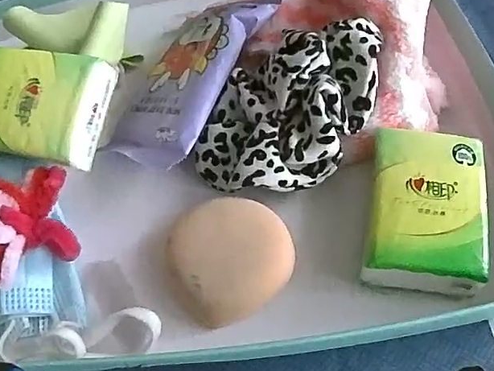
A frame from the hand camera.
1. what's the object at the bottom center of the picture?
It's a beige teardrop-shaped makeup sponge.
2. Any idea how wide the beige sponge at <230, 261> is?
approximately 4.7 centimetres
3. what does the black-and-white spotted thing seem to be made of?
soft, shiny fabric
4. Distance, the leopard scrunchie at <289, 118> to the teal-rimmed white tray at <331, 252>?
approximately 5.6 centimetres
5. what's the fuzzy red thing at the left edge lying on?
It's lying on a light blue face mask.
